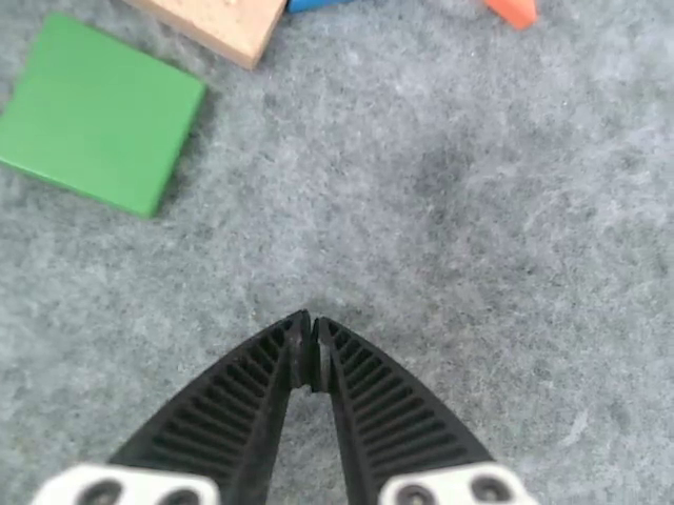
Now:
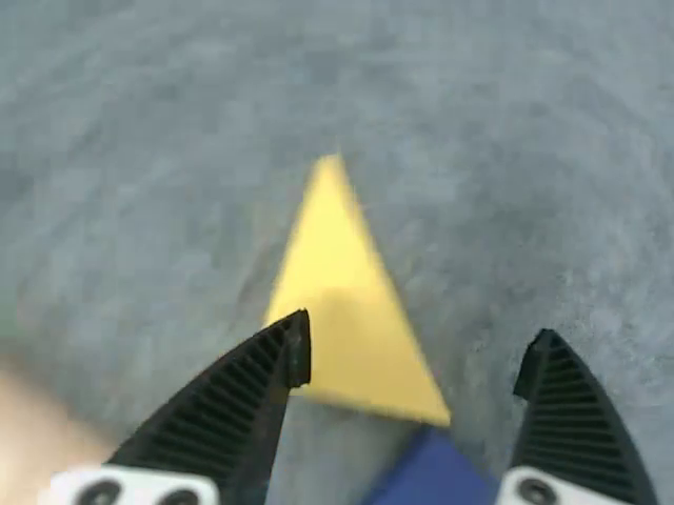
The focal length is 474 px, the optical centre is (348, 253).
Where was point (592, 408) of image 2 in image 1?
on the gripper
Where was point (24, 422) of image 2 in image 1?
out of view
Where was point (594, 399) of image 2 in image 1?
on the gripper
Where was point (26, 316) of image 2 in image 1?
out of view
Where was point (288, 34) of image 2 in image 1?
out of view
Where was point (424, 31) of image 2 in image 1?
out of view
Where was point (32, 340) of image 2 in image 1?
out of view
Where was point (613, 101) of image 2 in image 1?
out of view
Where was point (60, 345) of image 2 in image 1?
out of view
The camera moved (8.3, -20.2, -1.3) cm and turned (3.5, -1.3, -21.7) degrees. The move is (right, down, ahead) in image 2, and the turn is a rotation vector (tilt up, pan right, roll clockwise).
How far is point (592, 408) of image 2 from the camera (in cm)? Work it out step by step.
Match in image 1: it moves with the camera, so can't triangulate
Depth by eye ~ 9.3 cm
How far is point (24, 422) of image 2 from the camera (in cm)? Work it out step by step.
Match in image 1: out of view, so can't triangulate
Depth by eye ~ 12.9 cm
